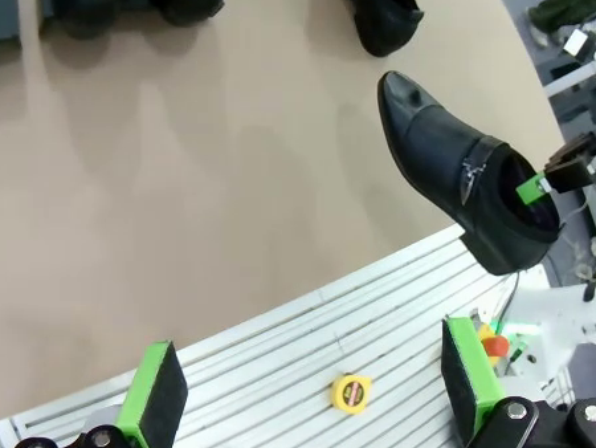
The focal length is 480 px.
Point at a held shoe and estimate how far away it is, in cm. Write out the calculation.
Position in the image: (454, 171)
Edges: (427, 198), (495, 138)
Size in the image = sqrt((495 - 427)^2 + (198 - 138)^2) = 91 px
Physical size ≈ 9.8 cm
Distance = focal length * physical size / size in the image = 480 * 9.8 / 91 = 51.7 cm
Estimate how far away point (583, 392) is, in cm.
216.7
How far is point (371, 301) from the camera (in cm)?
77.0
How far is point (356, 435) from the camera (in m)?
0.704
